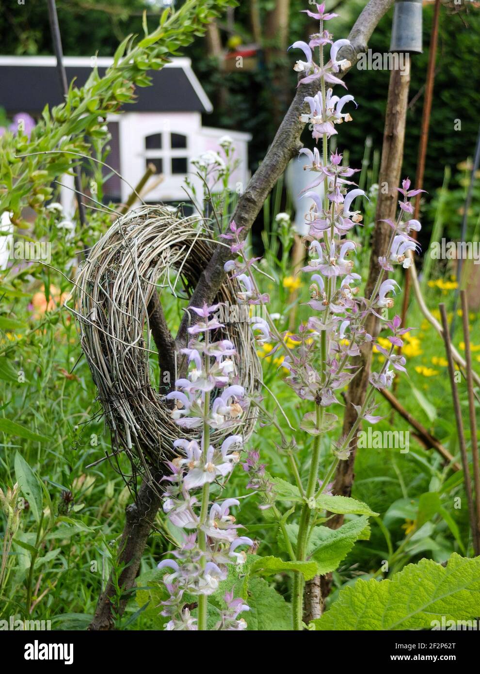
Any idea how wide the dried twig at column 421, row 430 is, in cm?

1.4 centimeters

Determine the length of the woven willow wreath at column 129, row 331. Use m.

0.305 meters

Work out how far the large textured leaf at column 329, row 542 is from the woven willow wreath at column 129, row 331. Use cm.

33.3 centimeters

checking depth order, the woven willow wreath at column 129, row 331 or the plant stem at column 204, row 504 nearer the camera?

the plant stem

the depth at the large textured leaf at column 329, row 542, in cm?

115.0 centimeters

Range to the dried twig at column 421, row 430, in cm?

155.0 centimeters

